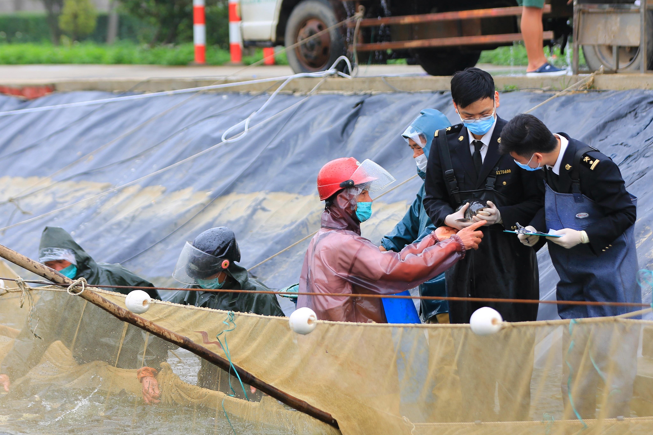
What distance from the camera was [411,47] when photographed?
17.3m

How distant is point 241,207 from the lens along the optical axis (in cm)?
1452

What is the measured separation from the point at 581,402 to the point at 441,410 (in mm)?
770

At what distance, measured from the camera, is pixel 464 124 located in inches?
298

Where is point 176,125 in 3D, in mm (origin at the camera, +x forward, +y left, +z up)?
(18315, 1585, 971)

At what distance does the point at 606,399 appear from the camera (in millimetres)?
5529

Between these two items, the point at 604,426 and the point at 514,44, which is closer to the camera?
the point at 604,426

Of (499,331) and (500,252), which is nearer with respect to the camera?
(499,331)

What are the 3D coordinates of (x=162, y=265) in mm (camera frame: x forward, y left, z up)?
(14202, 1339, -390)

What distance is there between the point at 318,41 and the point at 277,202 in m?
4.91

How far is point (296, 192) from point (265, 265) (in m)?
1.34

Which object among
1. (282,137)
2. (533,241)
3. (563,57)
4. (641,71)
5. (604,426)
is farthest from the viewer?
(563,57)

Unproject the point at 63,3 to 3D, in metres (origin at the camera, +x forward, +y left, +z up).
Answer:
(65.39, 9.93, 8.09)

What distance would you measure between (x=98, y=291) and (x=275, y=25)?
12426mm

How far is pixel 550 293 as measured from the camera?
9.43 m

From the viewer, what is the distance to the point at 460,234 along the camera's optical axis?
6.94m

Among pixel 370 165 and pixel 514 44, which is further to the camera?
pixel 514 44

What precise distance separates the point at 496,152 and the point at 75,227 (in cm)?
894

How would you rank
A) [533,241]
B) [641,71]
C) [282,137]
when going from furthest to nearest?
[282,137], [641,71], [533,241]

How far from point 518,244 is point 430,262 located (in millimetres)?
946

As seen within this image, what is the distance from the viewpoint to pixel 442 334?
6.06m

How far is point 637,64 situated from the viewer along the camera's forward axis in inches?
521

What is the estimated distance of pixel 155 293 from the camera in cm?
985
